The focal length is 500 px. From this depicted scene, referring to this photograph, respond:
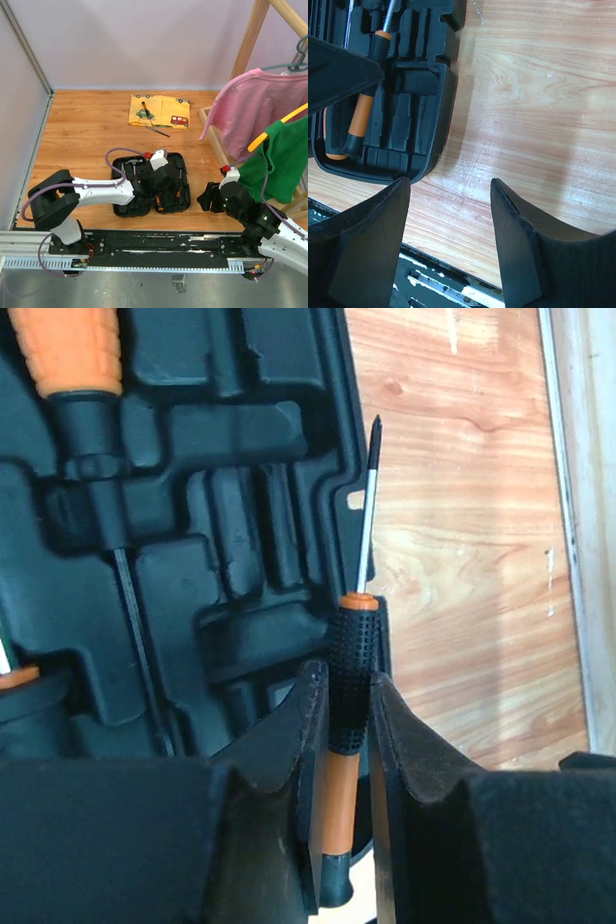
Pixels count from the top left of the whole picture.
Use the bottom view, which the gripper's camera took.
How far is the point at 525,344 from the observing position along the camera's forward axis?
25.5 centimetres

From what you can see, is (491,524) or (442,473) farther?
(491,524)

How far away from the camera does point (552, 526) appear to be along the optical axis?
0.285m

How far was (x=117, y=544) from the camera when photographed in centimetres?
15.0

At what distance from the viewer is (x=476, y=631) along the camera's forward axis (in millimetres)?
265

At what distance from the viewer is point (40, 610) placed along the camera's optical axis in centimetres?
14.3

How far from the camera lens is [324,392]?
0.176 metres

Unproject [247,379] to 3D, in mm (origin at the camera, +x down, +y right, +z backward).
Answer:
(-76, -19, -164)

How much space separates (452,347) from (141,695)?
8.11 inches

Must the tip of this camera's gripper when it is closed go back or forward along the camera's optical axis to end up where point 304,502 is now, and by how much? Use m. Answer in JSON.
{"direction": "forward", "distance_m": 0.027}

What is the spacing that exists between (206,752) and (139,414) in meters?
0.108

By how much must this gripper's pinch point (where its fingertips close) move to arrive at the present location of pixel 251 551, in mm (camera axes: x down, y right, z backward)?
(-41, -31, -21)

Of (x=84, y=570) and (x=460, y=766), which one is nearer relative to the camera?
(x=460, y=766)

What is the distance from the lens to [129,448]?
0.498ft

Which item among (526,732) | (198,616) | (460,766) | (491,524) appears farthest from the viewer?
(526,732)

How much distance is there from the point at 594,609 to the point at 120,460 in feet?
0.900

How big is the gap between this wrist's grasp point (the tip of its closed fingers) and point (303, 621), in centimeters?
5.0

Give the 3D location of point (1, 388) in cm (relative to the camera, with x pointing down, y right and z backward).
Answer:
(-5.9, -7.8, -13.5)

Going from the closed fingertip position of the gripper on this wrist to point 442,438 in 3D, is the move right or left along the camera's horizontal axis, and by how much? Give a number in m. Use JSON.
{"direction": "right", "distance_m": 0.052}

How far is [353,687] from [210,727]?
0.194ft

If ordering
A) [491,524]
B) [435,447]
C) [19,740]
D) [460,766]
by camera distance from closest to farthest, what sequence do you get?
[460,766], [19,740], [435,447], [491,524]

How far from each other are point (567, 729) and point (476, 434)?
205 mm

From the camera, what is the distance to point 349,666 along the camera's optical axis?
137mm

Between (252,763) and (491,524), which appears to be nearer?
(252,763)

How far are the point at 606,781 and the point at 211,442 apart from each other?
159mm

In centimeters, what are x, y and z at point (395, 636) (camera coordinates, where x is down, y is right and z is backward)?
(1.0, 4.2, -23.8)

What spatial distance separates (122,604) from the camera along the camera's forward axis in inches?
6.00
